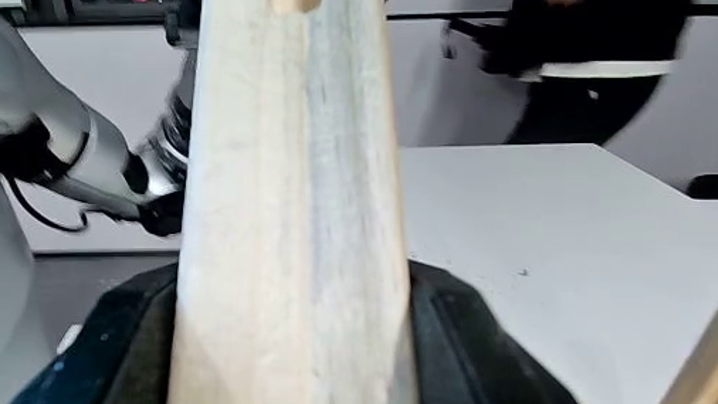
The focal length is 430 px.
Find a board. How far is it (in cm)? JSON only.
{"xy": [288, 236], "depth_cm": 7.8}
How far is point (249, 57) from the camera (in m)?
0.094
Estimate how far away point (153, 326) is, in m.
0.070
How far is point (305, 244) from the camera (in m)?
0.077
